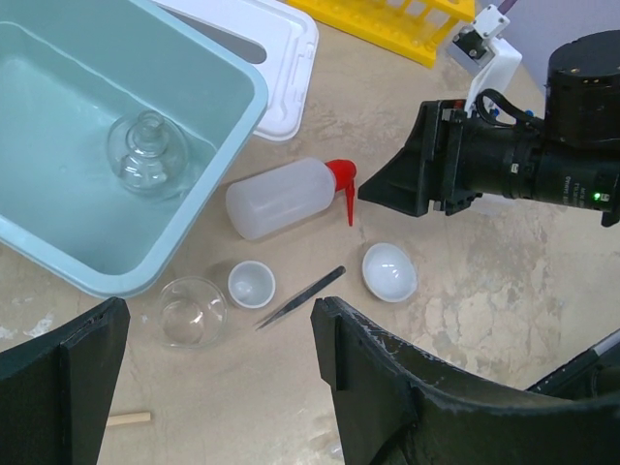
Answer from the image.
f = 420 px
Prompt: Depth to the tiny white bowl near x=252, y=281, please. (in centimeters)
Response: 39.4 cm

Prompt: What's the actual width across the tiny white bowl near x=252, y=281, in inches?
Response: 1.7 in

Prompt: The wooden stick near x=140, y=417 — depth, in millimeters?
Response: 347 mm

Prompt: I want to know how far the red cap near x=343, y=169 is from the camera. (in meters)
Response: 0.452 m

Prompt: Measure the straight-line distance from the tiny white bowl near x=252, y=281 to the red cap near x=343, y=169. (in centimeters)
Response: 16.3 cm

